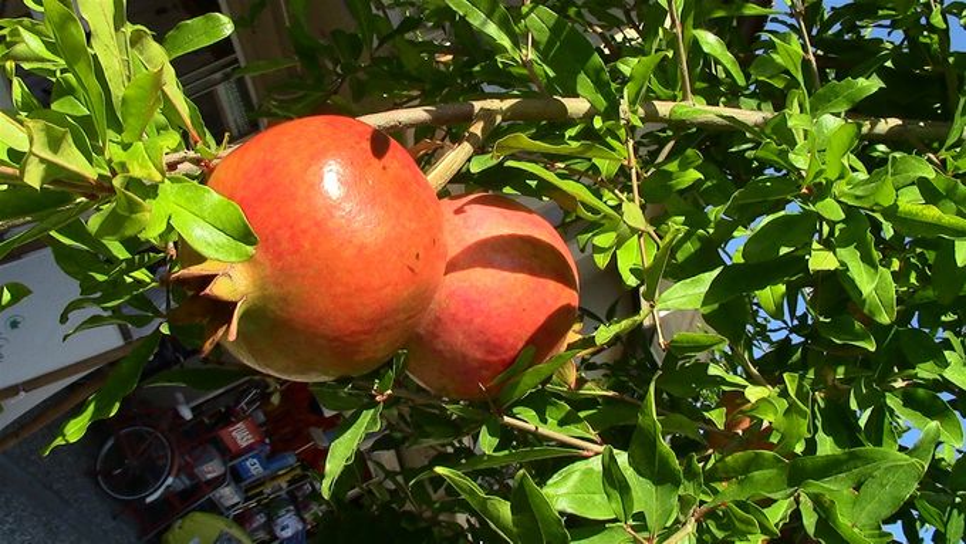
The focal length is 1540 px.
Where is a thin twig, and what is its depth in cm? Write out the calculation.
Pixel: (641, 240)
Endpoints: (630, 129), (661, 348)
Size in the image = sqrt((661 - 630)^2 + (348 - 129)^2) = 221 px
Actual size: about 8.5 cm
Distance from the camera = focal length * actual size / size in the image = 1540 * 8.5 / 221 = 59.2 cm
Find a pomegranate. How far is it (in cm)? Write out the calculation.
Pixel: (324, 249)
Endpoints: (293, 379), (355, 121)
Size in the image = sqrt((355 - 293)^2 + (379 - 121)^2) = 265 px
Actual size: about 8.2 cm
Distance from the camera = focal length * actual size / size in the image = 1540 * 8.2 / 265 = 47.7 cm
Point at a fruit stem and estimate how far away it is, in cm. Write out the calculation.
Pixel: (463, 149)
Endpoints: (431, 185), (496, 110)
Size in the image = sqrt((496 - 431)^2 + (185 - 110)^2) = 99 px
Actual size: about 3.5 cm
Distance from the camera = focal length * actual size / size in the image = 1540 * 3.5 / 99 = 54.4 cm
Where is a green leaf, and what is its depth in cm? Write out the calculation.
Pixel: (507, 459)
Endpoints: (412, 479), (583, 452)
Size in the image = sqrt((583 - 412)^2 + (479 - 452)^2) = 173 px
Actual size: about 6.2 cm
Distance from the camera = focal length * actual size / size in the image = 1540 * 6.2 / 173 = 55.2 cm
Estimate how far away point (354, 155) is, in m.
0.481
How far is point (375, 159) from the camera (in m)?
0.487
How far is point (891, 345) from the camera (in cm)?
61.6
